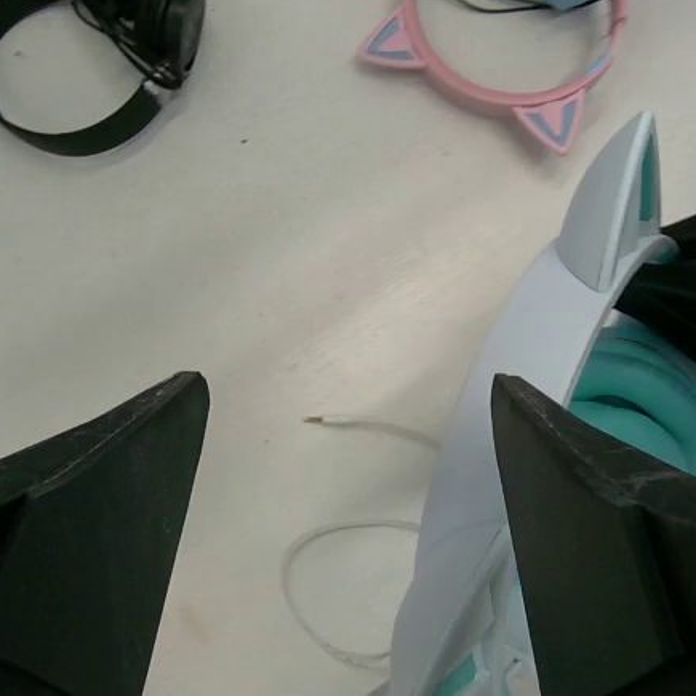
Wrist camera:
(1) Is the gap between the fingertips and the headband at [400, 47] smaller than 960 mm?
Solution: Yes.
